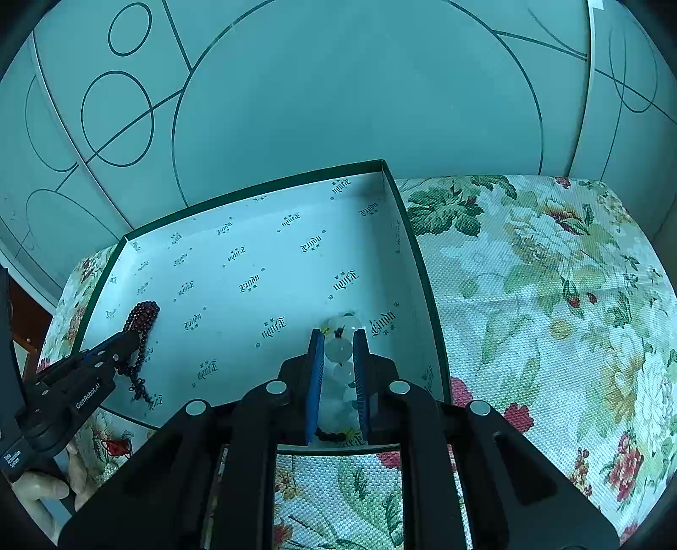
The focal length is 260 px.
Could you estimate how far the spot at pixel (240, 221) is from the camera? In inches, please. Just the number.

9.9

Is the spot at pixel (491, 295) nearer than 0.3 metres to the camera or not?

yes

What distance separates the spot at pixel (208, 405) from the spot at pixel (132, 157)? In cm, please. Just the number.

36.7

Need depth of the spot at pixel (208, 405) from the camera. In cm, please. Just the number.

6.6

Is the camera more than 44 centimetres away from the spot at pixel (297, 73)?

no

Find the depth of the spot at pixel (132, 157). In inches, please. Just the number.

9.8

